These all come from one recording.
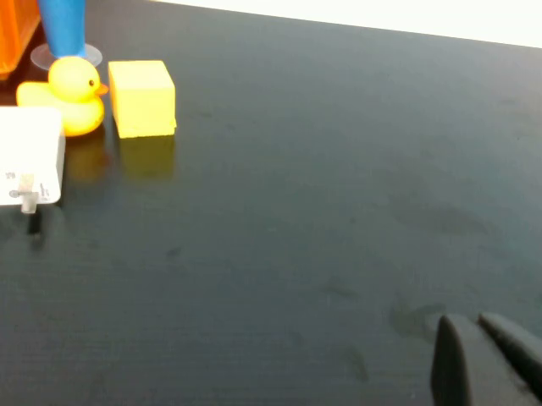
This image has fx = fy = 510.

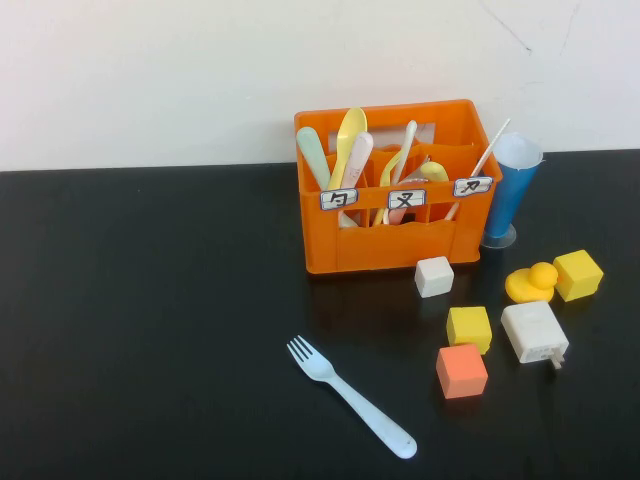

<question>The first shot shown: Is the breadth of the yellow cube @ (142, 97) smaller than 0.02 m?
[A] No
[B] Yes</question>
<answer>A</answer>
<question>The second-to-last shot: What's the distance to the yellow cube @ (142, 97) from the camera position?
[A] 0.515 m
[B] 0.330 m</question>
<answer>B</answer>
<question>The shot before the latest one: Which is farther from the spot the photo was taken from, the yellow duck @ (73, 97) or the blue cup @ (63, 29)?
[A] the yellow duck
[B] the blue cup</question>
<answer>B</answer>
